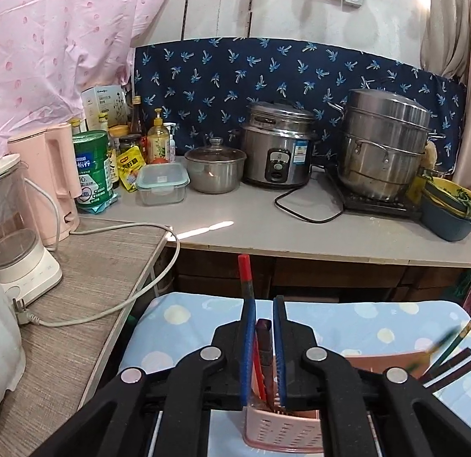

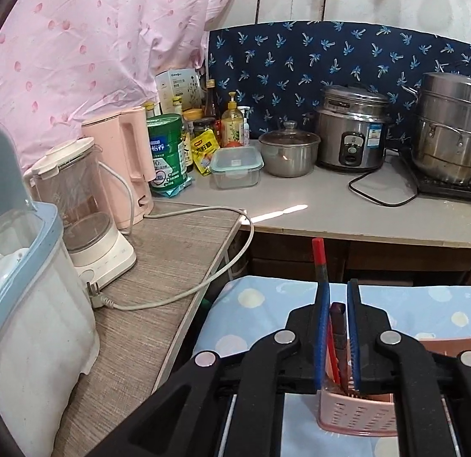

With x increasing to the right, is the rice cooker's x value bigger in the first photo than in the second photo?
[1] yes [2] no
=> [2]
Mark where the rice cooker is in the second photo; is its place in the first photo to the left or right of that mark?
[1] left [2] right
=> [1]
